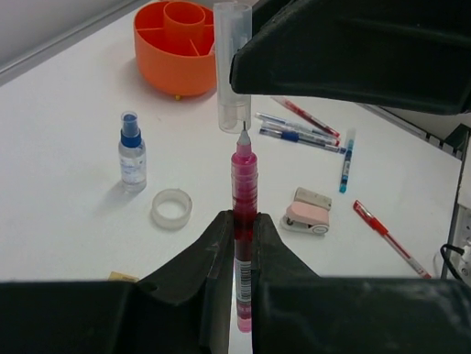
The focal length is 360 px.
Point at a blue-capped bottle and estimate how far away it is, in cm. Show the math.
Location: (131, 146)
Opposite edges: (119, 152), (145, 151)
Size in pixels = sqrt((145 - 119)^2 + (152 - 151)^2) = 26 px
Physical size ≈ 2.9 cm
Distance from the camera = focal length * physical size / size in pixels = 360 * 2.9 / 26 = 40.2 cm
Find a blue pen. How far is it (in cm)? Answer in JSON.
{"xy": [351, 139], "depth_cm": 62.3}
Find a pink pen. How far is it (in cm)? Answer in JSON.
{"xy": [246, 175], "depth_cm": 13.1}
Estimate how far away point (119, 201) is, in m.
0.46
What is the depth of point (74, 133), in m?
0.51
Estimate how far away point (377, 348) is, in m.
0.03
